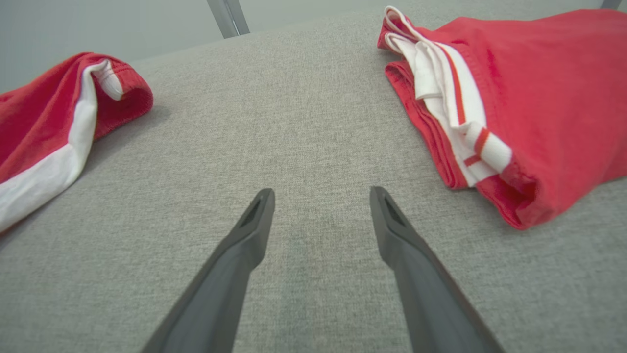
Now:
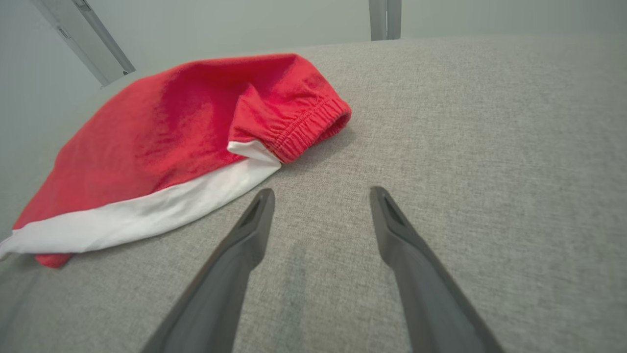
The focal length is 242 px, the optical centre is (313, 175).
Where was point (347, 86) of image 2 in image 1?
[149, 85]
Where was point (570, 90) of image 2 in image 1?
[292, 56]
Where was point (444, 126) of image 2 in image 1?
[203, 99]
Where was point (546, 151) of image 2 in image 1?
[256, 99]
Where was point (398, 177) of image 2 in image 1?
[160, 140]
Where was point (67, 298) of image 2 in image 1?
out of view
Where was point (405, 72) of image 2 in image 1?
[195, 66]
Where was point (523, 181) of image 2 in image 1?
[235, 121]
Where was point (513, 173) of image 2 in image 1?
[231, 118]
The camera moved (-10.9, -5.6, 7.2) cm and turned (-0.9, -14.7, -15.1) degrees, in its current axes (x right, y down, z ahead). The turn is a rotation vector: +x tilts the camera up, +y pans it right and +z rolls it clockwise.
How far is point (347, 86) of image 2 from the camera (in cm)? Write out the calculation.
Match in image 1: (149, 85)
Lens distortion: small
With the camera's turn undone = (149, 85) rotated by (0.9, 14.7, 15.1) degrees = (251, 63)
Parallax in x = 251 - 347 = -96 px
Pixels from centre = 251 - 313 = -62 px
Depth = (focal length * move right - pixels from centre * move ahead) / parallax = (242 * (-10.9) - (-62) * 7.2) / (-96) = (-2637.8 - (-446.4)) / (-96) = -2191.4 / (-96) = 22.8 cm
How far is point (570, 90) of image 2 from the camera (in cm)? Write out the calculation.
Match in image 1: (292, 56)
Lens distortion: too large to triangulate
Depth by eye ~ 16.1 cm
